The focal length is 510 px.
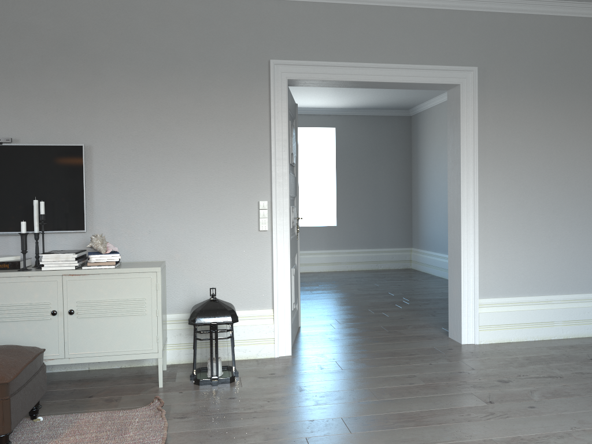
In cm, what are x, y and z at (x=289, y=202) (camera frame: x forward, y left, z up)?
(383, 5, 12)

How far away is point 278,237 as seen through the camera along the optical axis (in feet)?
12.5

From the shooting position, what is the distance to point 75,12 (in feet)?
11.7

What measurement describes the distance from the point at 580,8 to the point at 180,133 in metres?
3.38

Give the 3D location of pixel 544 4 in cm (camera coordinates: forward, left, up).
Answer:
(412, -200, 172)

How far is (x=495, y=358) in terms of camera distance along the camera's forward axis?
371cm

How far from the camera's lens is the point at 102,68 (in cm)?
359

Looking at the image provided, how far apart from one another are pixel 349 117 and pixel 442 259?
2.85 metres

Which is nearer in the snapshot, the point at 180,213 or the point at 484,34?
the point at 180,213

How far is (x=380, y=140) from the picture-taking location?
347 inches

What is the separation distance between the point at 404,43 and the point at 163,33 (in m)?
1.81

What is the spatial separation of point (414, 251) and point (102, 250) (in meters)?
6.48

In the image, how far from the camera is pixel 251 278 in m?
3.81

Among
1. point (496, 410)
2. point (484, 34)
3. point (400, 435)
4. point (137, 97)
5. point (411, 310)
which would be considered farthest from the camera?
point (411, 310)

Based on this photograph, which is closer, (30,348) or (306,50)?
(30,348)

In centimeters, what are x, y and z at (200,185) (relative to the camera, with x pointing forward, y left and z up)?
(373, 70, 24)

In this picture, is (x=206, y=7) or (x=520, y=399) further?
(x=206, y=7)

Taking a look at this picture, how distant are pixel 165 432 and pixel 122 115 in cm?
218

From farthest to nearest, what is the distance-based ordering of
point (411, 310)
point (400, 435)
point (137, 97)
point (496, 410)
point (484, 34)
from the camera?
point (411, 310)
point (484, 34)
point (137, 97)
point (496, 410)
point (400, 435)

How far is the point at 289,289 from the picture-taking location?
385 centimetres

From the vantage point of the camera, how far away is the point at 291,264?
14.0ft

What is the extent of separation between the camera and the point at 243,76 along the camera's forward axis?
3764 mm

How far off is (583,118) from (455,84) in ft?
3.86
